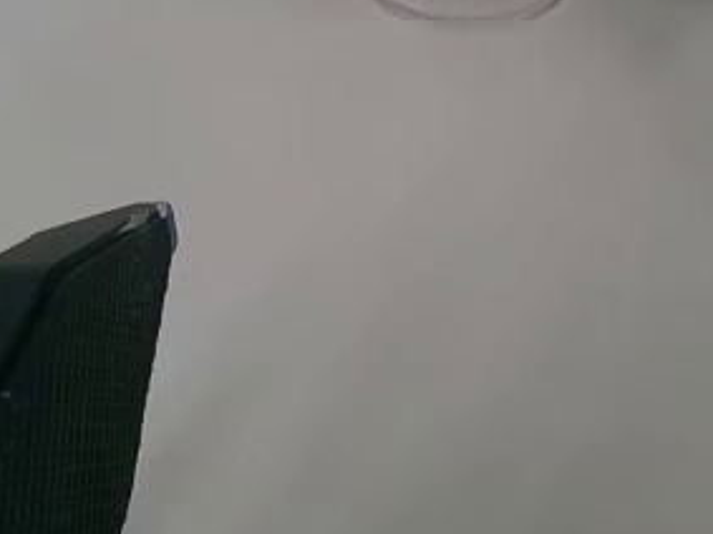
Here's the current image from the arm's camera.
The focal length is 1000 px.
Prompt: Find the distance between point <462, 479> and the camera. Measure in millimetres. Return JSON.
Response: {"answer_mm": 177}

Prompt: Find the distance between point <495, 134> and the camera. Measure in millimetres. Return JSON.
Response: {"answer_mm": 228}

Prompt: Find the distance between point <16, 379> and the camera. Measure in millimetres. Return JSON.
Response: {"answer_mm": 70}

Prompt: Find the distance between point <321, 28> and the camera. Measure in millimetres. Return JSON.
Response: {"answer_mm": 248}

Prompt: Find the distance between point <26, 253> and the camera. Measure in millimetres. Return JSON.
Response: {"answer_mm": 86}

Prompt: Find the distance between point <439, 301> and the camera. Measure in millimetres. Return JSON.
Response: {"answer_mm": 201}

